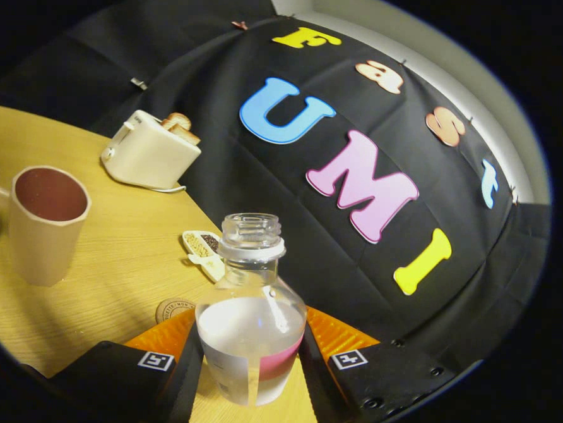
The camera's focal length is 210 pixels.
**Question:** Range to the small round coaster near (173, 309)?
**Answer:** 202 mm

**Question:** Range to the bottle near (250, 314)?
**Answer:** 82 mm

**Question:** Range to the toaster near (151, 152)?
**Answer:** 339 mm

